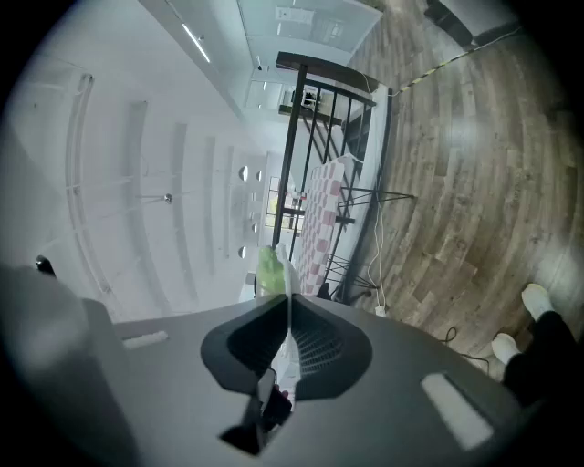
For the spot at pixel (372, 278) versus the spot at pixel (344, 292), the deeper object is the spot at pixel (344, 292).
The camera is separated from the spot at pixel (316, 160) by 274 cm.
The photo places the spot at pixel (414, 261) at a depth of 87 cm.
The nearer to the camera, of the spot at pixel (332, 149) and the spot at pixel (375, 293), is the spot at pixel (375, 293).
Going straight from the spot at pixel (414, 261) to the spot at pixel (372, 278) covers 55 cm.
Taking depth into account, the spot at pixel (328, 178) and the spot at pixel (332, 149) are 242 cm apart.
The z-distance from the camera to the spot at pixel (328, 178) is 82 cm.
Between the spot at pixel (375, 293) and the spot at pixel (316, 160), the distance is 265 cm.
